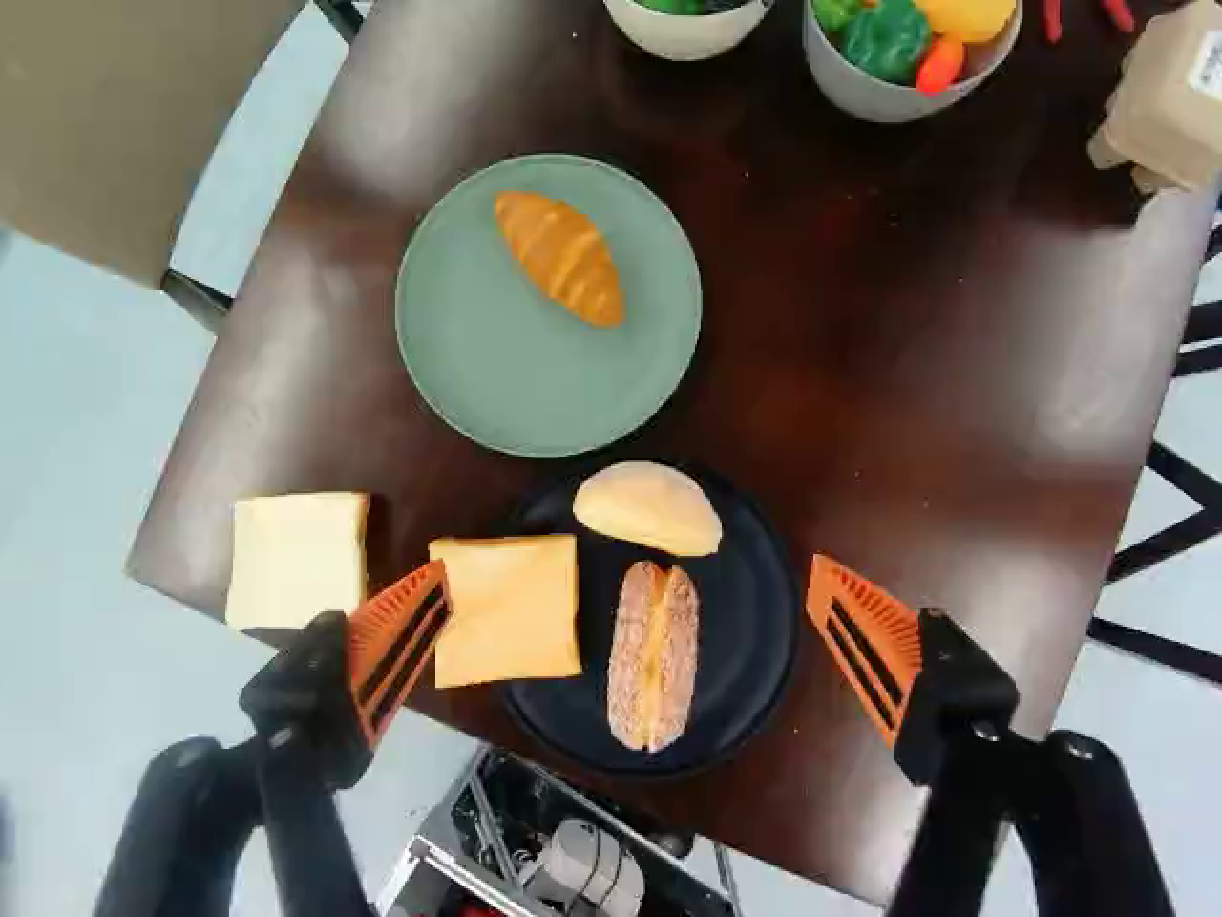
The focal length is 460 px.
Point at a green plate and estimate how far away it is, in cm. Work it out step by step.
Pixel: (537, 383)
Opposite edges: (396, 305), (699, 305)
Span in the image = 699 - 396 = 303 px
Physical span ≈ 25.9 cm
Depth = focal length · physical span / span in the image = 460 · 25.9 / 303 = 39.3 cm
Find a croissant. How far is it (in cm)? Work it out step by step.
Pixel: (558, 247)
Opposite edges: (522, 192), (611, 325)
Span in the image = √((611 - 522)² + (325 - 192)²) = 160 px
Physical span ≈ 12.8 cm
Depth = focal length · physical span / span in the image = 460 · 12.8 / 160 = 36.8 cm
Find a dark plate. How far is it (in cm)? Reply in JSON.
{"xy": [745, 583], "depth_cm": 38.0}
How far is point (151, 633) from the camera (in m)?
1.133
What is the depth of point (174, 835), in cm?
8.3
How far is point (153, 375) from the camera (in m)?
1.167
